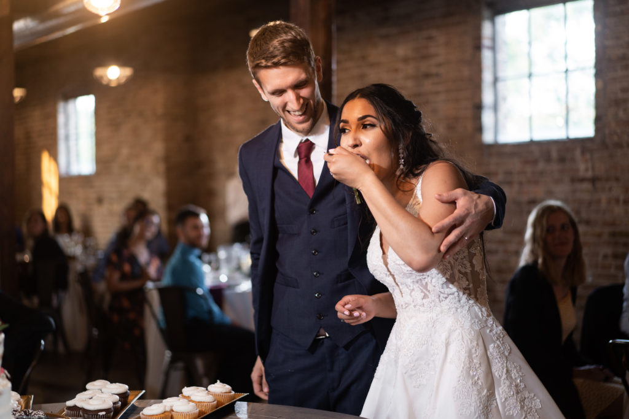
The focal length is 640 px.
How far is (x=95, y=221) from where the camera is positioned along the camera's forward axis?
406 inches

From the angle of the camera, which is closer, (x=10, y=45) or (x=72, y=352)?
(x=10, y=45)

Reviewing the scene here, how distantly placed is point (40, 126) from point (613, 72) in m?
9.79

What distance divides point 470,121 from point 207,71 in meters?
4.26

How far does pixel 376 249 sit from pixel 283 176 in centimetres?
45

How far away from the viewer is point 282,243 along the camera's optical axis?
2061 mm

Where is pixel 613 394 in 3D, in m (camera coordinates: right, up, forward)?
(1.39, -0.86, 2.95)

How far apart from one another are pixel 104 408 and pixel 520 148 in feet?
16.3

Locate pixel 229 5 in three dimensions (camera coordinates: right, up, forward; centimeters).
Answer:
(-110, 262, 819)

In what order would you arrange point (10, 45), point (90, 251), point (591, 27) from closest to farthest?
point (10, 45), point (591, 27), point (90, 251)

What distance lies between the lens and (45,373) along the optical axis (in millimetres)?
5641

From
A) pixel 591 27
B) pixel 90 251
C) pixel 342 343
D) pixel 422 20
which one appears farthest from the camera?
pixel 90 251

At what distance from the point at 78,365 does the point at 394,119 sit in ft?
17.0

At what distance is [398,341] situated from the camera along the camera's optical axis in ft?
5.72

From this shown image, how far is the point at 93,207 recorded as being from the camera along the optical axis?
10.4m

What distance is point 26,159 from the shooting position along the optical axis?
39.1 ft

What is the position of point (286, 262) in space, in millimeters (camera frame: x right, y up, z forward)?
(-90, -169, 2039)

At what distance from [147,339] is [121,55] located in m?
6.40

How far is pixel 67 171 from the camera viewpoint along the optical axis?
1115 cm

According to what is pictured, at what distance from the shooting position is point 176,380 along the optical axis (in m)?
4.46

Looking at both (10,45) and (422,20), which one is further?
(422,20)

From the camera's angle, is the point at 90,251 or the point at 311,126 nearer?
the point at 311,126

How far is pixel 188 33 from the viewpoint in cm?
898
